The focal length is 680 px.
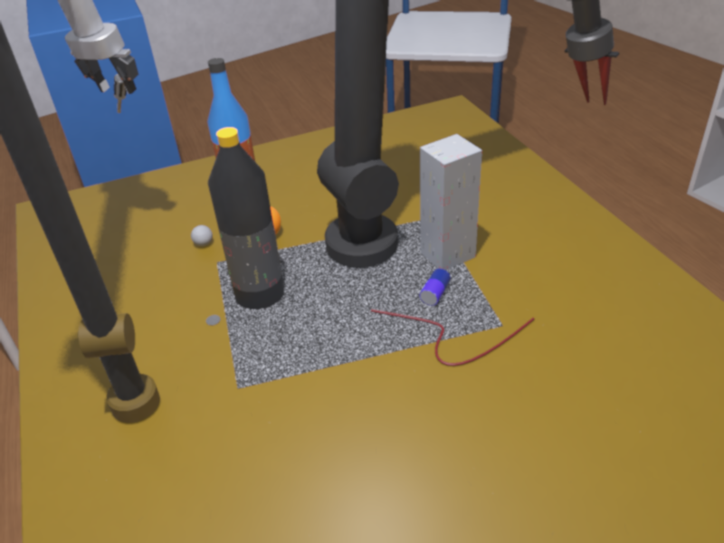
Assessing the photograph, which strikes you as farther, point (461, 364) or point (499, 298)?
point (499, 298)

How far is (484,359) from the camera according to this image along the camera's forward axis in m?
1.038

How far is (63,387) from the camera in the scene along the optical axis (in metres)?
1.044

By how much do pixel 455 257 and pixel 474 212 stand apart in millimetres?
90

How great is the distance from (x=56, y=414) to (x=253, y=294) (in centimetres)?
34.6

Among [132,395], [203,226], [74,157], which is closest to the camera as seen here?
[132,395]

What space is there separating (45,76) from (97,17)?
1.051 meters

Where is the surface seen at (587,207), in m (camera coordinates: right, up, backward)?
(0.441, 0.125, -1.329)

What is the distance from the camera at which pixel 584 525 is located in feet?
2.698

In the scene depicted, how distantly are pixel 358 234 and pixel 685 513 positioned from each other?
65.9 cm

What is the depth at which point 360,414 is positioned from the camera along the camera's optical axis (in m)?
0.972

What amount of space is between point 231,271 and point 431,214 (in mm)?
349

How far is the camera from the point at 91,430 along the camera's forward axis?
977 mm

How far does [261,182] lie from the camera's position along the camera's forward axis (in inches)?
40.45

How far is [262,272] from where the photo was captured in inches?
43.70

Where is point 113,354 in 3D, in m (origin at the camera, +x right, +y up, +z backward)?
(-0.332, -0.111, -0.908)

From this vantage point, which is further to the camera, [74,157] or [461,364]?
[74,157]

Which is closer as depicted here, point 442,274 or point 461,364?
point 461,364

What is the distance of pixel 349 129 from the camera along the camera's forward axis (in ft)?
3.564

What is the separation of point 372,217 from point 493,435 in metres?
0.430

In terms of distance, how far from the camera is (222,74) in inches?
48.55

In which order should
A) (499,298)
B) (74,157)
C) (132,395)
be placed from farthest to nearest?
(74,157), (499,298), (132,395)

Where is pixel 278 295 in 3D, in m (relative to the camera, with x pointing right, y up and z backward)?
(-0.143, -0.041, -1.161)
